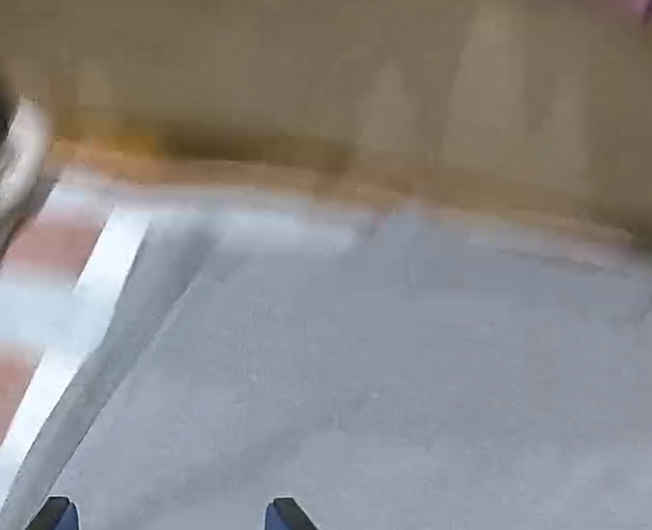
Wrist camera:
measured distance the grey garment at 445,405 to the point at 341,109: 9.4 in
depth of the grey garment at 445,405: 16.3 in
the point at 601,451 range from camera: 16.1 in
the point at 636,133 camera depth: 19.8 in
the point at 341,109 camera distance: 21.3 in
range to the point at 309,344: 16.8 in
